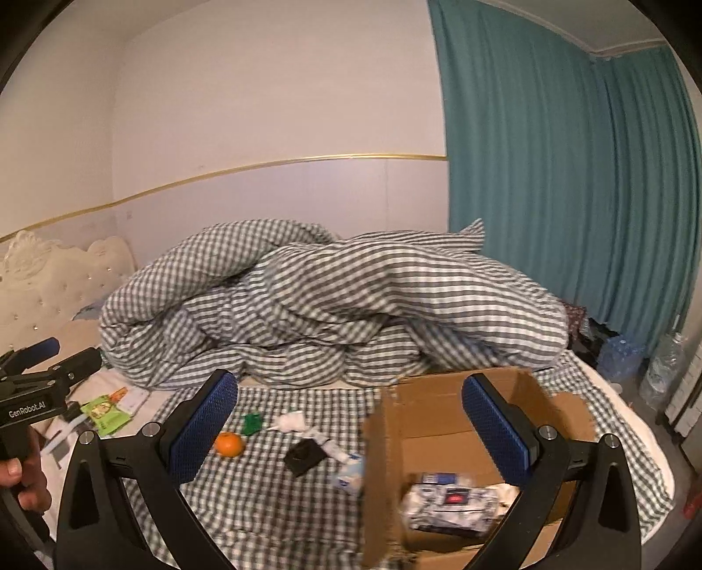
The spot at pixel [281, 176] is at a depth of 1.3 m.
The spot at pixel [510, 162] lies at roughly 1.3 m from the camera.
Looking at the spot at pixel [502, 247] and the spot at pixel [289, 127], the one further back is the spot at pixel [502, 247].
The straight-line distance between the spot at pixel [281, 176] and the spot at pixel [568, 175] is 1.9 m.
The distance from the camera to the spot at pixel [568, 175] is 1.3 m.
